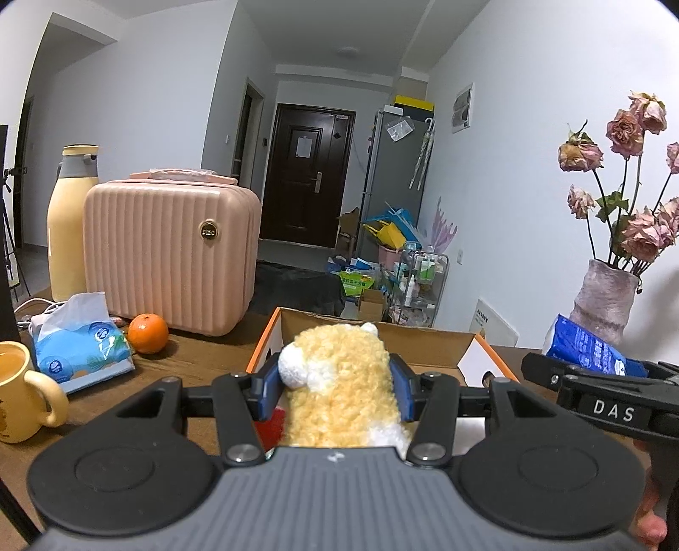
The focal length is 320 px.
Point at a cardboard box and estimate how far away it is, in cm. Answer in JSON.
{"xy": [371, 303], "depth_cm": 221.7}
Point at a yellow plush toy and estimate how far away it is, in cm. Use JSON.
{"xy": [335, 374], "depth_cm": 11.9}
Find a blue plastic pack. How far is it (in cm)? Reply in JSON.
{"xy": [569, 343], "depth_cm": 16.6}
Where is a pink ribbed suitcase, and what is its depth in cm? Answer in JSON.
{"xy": [170, 249], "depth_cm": 42.4}
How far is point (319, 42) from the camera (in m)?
2.986
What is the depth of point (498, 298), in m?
1.327
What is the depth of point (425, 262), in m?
1.921
